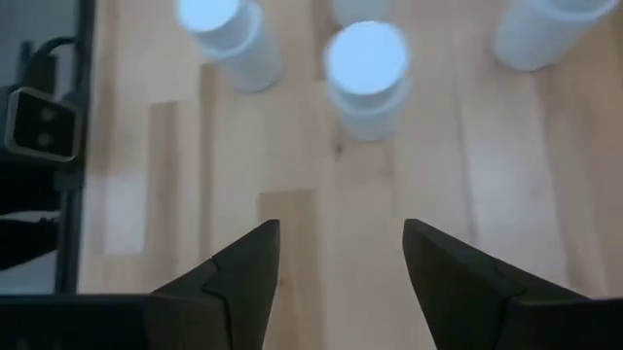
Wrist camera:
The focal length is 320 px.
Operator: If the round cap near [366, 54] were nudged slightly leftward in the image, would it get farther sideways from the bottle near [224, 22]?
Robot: no
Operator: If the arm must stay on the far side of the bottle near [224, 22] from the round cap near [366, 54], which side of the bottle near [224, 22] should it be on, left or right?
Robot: left
